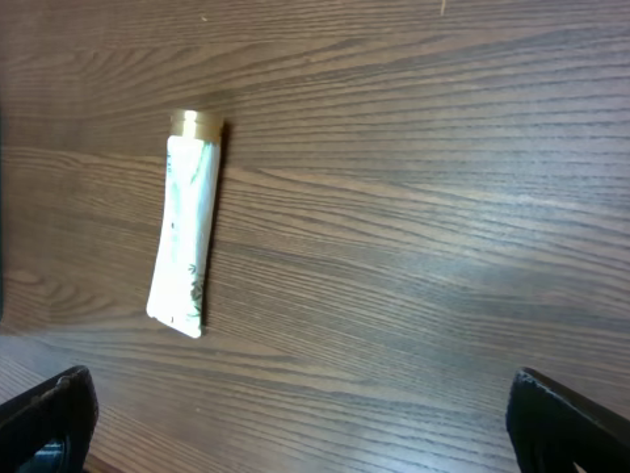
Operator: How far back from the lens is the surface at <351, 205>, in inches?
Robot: Close to 14.3 in.
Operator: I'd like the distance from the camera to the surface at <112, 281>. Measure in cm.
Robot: It's roughly 47.5 cm from the lens.
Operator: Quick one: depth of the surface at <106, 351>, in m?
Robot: It's about 0.475 m away.
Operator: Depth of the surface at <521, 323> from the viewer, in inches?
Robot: That's 12.2 in.
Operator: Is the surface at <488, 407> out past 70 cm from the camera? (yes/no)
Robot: no
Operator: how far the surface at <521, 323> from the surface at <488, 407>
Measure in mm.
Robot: They're about 67 mm apart.
